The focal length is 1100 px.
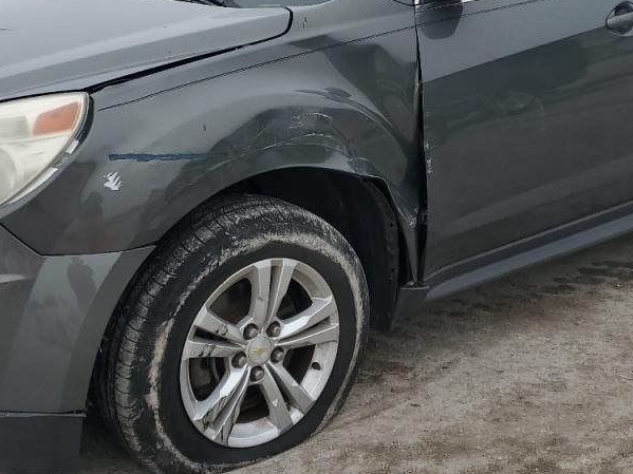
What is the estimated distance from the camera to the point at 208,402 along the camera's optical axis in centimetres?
301

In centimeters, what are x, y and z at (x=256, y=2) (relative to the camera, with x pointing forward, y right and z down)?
(328, -18, -71)

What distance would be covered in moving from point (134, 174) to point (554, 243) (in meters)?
1.77

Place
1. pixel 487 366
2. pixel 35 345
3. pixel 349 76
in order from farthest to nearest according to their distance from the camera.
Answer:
1. pixel 487 366
2. pixel 349 76
3. pixel 35 345

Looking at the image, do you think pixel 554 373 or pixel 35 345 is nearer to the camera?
pixel 35 345

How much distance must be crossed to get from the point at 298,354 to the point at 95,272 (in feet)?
2.59

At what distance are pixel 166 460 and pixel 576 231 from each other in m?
1.78

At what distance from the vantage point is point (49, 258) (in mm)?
2641

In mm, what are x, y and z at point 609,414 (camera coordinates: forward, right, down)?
(3434, 901, 544)

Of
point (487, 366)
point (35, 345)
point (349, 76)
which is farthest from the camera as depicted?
point (487, 366)

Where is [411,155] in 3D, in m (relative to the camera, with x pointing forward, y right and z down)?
(3.32, 0.29, -0.25)

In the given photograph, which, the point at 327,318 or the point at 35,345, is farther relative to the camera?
the point at 327,318

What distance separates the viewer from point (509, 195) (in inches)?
143

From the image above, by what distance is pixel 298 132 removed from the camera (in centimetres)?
301

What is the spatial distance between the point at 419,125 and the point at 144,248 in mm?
1005

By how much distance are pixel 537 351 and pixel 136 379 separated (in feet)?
5.40

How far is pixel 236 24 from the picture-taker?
3037 millimetres

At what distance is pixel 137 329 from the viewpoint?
2.79 m

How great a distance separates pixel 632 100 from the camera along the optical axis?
3.93 m

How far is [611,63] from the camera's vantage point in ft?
12.5

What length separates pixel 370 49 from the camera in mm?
3219

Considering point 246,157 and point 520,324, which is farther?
point 520,324

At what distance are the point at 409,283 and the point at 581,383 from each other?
688 mm
